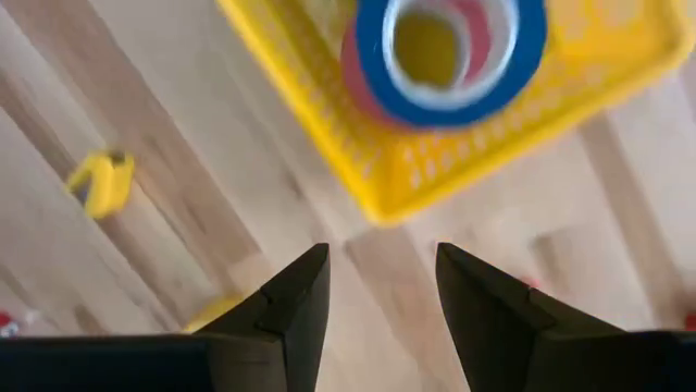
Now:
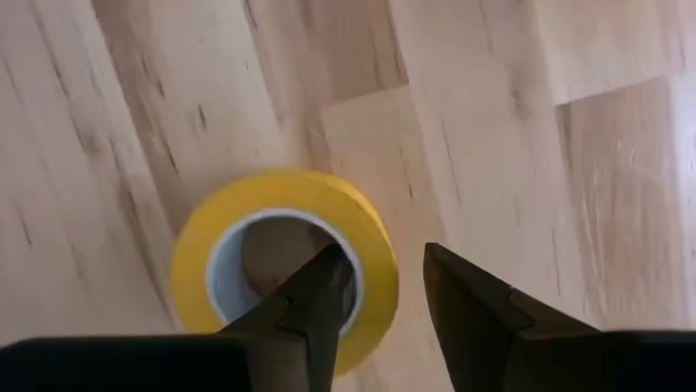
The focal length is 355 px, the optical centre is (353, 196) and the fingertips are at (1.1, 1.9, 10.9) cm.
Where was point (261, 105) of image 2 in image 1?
[199, 274]
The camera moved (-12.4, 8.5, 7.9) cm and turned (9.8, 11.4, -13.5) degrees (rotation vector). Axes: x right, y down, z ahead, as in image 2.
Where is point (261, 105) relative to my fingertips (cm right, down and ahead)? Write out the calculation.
Match in image 1: (199, 274)
Lens distortion: small
Without the rotation = (199, 274) rotated by (-9.8, -11.4, 13.5) degrees = (70, 300)
Parallax in y = 300 - 105 = 195 px
Pixels from centre = 300 - 196 = 104 px
Depth = (focal length · move down - pixels from centre · move ahead) / parallax = (355 · 8.5 - 104 · 7.9) / 195 = (3017.5 - 821.6) / 195 = 2195.9 / 195 = 11.3 cm
Right of the camera = (x - centre x) · depth / focal length = (261 - 353) · 11.3 / 355 = -2.9 cm
Down from the camera = (y - centre y) · depth / focal length = (105 - 196) · 11.3 / 355 = -2.9 cm
From the fingertips = (right, down, depth) - fingertips = (-2.9, -2.9, 11.3) - (1.1, 1.9, 10.9) = (-4.0, -4.8, 0.4) cm
Between the fingers? no
